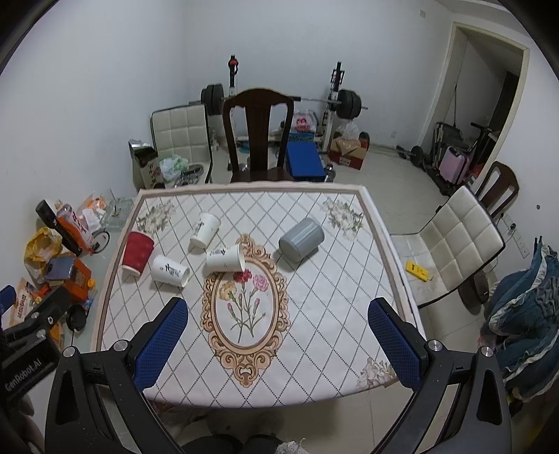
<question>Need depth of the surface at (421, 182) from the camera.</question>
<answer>220.0 centimeters</answer>
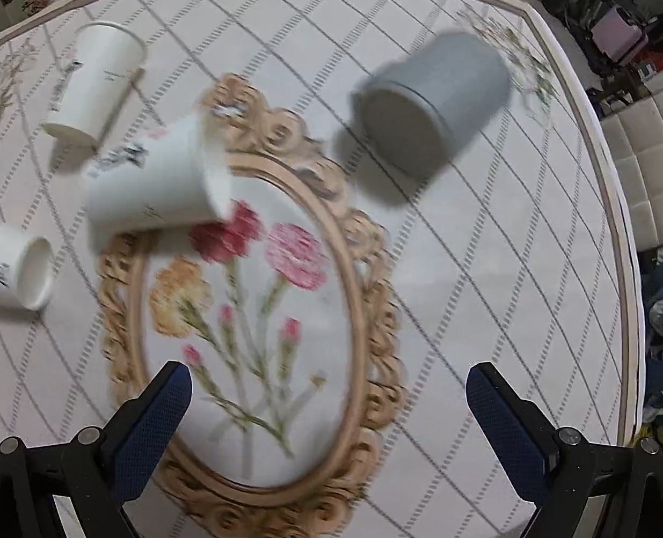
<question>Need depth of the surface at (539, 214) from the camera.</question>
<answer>26.6 centimeters</answer>
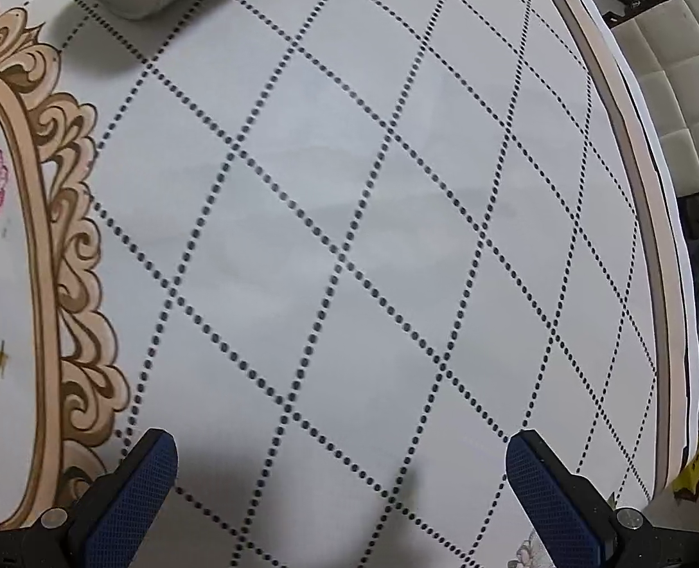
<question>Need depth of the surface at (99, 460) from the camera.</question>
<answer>12.4 centimeters</answer>
